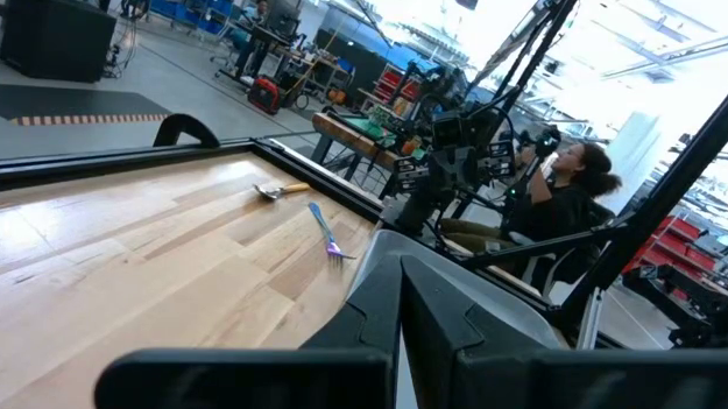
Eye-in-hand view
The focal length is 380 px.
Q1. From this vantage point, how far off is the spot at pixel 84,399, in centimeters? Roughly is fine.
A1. 23

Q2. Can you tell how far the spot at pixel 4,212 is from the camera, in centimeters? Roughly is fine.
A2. 33

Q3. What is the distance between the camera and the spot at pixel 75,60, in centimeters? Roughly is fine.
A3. 286

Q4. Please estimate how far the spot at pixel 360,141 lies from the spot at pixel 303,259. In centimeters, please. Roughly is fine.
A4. 133

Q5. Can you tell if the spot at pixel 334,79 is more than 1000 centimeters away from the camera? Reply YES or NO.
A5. NO

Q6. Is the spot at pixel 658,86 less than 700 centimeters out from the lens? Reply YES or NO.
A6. YES

